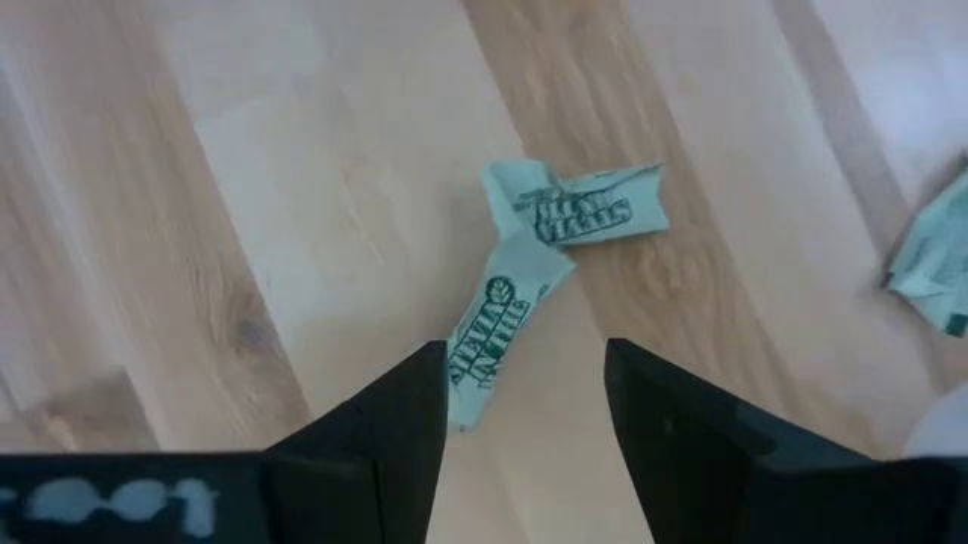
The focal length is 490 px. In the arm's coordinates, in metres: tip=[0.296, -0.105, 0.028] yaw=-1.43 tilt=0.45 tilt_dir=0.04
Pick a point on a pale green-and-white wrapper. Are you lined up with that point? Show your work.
Pale green-and-white wrapper: pixel (593, 209)
Where the gripper would land: (518, 354)
Gap right in the image ≈ 0.020 m
Gap up in the image ≈ 0.041 m
Image right, in the arm's axes = (cos(yaw), sin(yaw)) = (cos(-1.43), sin(-1.43)) = (0.140, -0.990)
Image up, in the arm's axes = (-sin(yaw), cos(yaw)) = (0.990, 0.140)
Move = gap right × image right + gap up × image up = 0.020 × (0.140, -0.990) + 0.041 × (0.990, 0.140) = (0.043, -0.014) m
Target = tip + move = (0.296, -0.105) + (0.043, -0.014) = (0.339, -0.119) m
Distance to move = √(0.043² + (-0.014)²) = 0.045 m
Lined up (within 0.02 m)? 0.045 ≥ 0.02, so no
